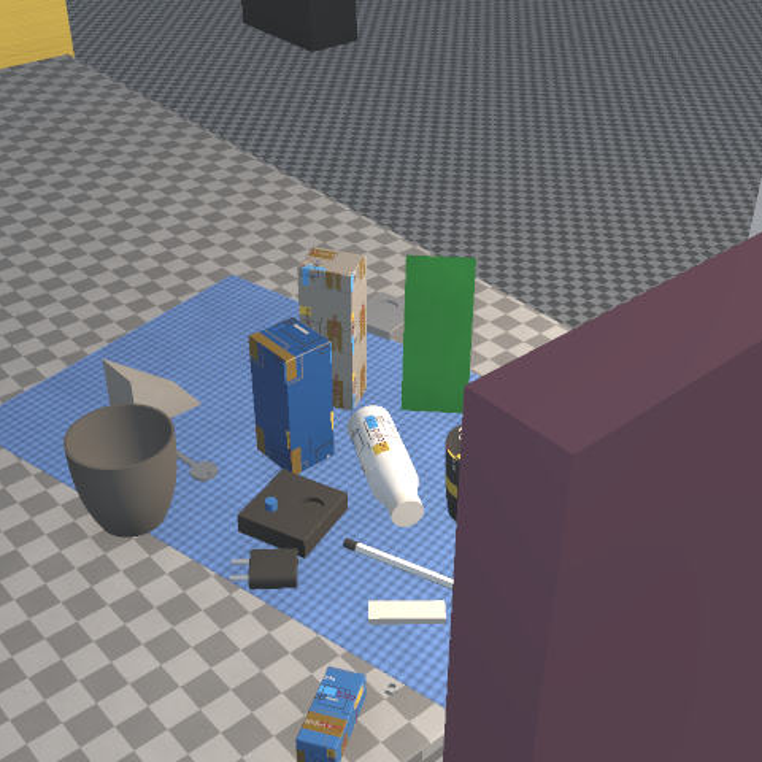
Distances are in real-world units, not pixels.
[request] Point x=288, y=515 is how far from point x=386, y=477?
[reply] 9.4cm.
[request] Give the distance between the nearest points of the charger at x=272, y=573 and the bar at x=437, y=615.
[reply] 6.2cm.
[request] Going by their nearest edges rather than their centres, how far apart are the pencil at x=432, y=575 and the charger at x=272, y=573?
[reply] 4.1cm.
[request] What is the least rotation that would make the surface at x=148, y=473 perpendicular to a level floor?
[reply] 1 deg.
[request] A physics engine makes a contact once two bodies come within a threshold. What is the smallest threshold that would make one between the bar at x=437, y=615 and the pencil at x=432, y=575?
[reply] 1.7cm.
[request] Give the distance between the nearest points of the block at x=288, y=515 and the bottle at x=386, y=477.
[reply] 2.2cm.
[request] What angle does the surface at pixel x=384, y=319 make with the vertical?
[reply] 87 deg.
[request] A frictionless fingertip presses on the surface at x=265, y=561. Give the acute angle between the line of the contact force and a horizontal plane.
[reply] 90 deg.
